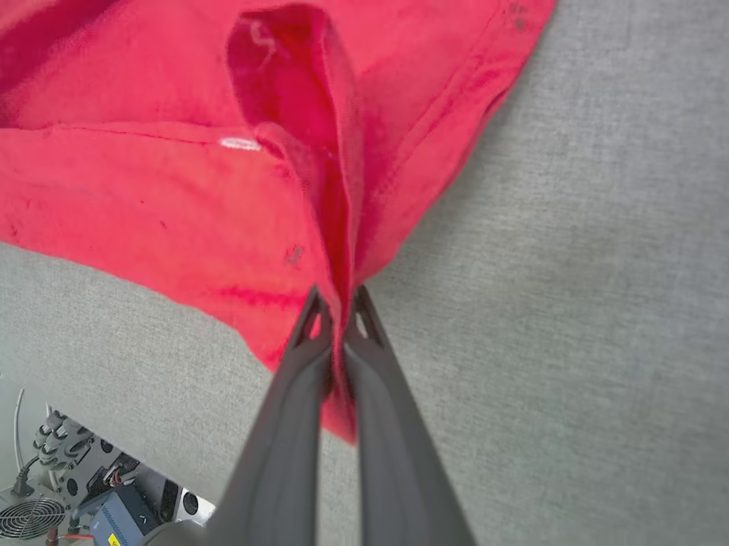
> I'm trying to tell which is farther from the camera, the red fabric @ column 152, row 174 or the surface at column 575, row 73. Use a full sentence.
Of the red fabric @ column 152, row 174 and the surface at column 575, row 73, the one sitting further away is the red fabric @ column 152, row 174.
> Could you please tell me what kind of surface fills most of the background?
It is a plain grey surface with a woven, cloth-like texture.
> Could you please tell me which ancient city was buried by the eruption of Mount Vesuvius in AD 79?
The Roman city of Pompeii was buried by that eruption.
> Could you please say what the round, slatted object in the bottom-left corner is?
A fan grille
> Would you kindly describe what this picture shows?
A two-fingered gripper is pinching a piece of bright red fabric above a grey surface, with some equipment visible in one corner.
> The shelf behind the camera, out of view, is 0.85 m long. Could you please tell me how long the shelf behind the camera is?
0.85 m
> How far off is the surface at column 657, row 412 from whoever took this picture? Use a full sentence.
The distance between the camera and the surface at column 657, row 412 comes out to 132 mm.
